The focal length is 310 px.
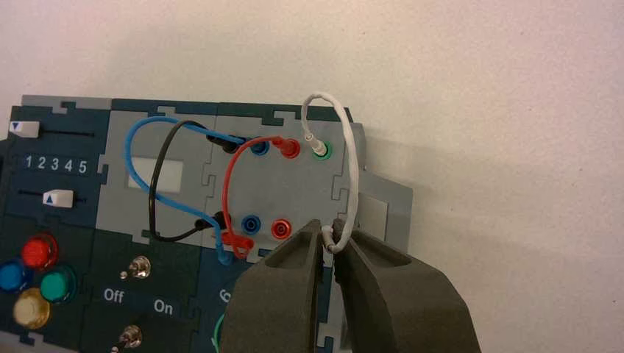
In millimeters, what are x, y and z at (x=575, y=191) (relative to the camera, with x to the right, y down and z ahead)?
(219, 14, 257)

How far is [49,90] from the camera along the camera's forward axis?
15.32 inches

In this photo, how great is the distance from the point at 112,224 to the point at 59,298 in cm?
7.4

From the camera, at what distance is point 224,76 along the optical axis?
33.7 centimetres

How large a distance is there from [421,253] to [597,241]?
136mm

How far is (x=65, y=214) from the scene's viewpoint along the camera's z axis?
0.867 ft

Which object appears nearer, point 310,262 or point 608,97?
point 310,262

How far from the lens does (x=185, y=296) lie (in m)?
0.23

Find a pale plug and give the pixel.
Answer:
(309, 139)

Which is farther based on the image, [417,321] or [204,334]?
[204,334]

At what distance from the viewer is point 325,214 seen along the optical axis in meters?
0.21

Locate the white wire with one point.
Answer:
(352,157)

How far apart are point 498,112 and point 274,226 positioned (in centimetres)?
21.8

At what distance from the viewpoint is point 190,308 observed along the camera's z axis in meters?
0.23

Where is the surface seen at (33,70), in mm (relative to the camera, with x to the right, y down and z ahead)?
(-355, -134, 398)

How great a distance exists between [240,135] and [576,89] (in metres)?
0.28

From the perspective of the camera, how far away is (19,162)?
10.97 inches

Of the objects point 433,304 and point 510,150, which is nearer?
point 433,304

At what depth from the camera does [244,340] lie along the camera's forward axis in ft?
0.23
